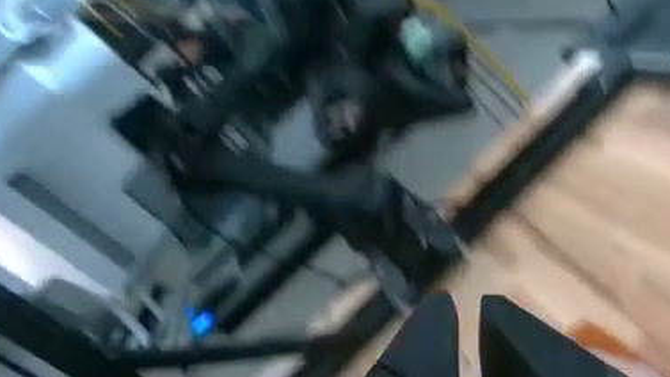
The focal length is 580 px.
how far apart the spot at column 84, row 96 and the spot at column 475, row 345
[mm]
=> 4765 millimeters
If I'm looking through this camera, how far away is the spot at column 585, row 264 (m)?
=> 0.547 meters
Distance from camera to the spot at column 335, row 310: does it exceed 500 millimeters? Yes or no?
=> yes
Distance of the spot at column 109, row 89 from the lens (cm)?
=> 447.4 centimeters
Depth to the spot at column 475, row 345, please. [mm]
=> 89 millimeters
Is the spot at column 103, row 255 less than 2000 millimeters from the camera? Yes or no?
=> no
